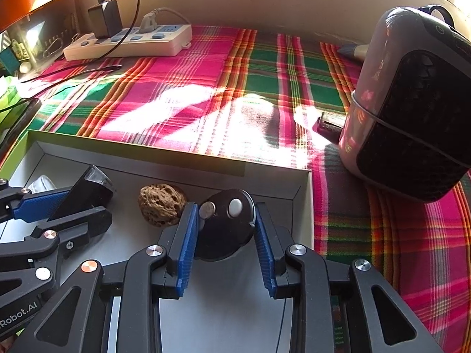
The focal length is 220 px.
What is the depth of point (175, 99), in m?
0.214
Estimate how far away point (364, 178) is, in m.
0.139
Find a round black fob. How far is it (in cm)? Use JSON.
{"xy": [227, 223], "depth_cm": 10.6}
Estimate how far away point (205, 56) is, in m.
0.277
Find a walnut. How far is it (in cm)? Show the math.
Location: (161, 204)
Edges: (151, 225), (168, 184)
Span in pixels = sqrt((168 - 151)**2 + (225 - 184)**2) = 44 px
Physical span ~ 2.6 cm
Distance from the camera = focal length * physical span / span in pixels = 220 * 2.6 / 44 = 13.0 cm
